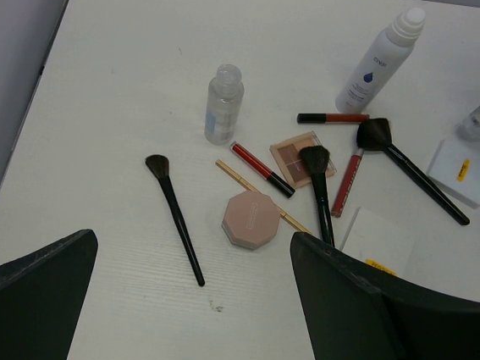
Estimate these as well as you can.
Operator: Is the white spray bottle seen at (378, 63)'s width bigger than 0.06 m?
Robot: Nope.
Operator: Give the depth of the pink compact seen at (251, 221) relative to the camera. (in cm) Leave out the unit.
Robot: 38
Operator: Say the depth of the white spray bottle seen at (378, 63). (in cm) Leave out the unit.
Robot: 38
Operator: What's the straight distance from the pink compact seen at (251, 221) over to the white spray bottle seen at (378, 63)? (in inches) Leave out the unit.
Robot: 9
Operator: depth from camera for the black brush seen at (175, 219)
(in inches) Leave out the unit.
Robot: 16
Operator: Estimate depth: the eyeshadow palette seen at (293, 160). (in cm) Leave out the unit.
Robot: 44
